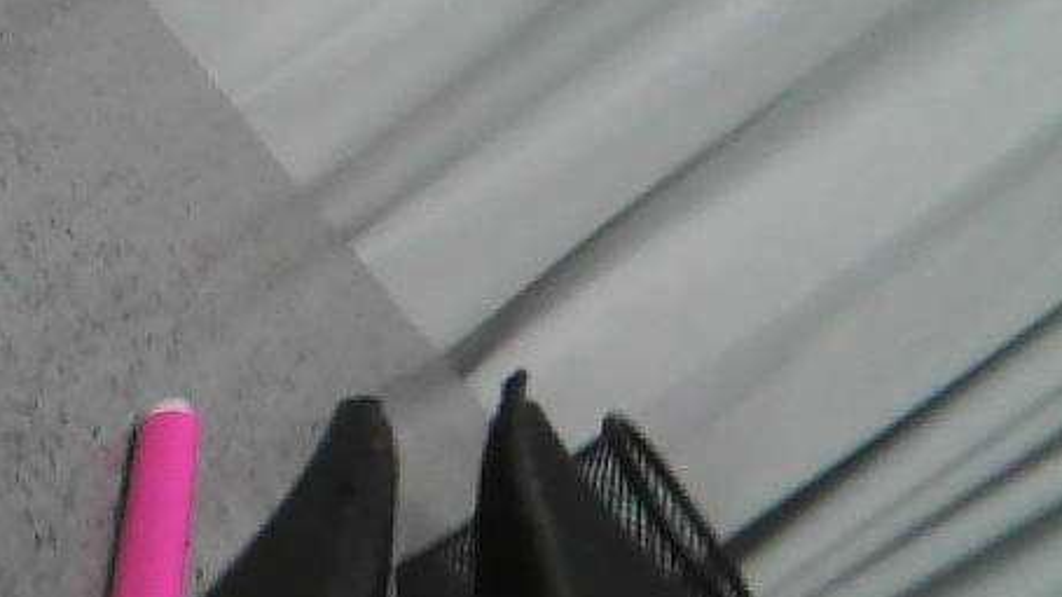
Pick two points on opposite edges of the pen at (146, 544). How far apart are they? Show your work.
Actual size ≈ 1.6 cm
Edge pixels: (118, 540), (188, 551)
Size in the image = √((188 − 118)² + (551 − 540)²) = 71 px
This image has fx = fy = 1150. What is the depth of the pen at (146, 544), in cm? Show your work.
Depth = focal length × actual size / size in the image = 1150 × 1.6 / 71 = 25.9 cm
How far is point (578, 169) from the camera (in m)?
0.64
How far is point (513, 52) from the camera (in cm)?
64.1
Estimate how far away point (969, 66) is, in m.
0.65
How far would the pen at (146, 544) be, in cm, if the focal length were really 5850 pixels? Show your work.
Depth = focal length × actual size / size in the image = 5850 × 1.6 / 71 = 131.8 cm
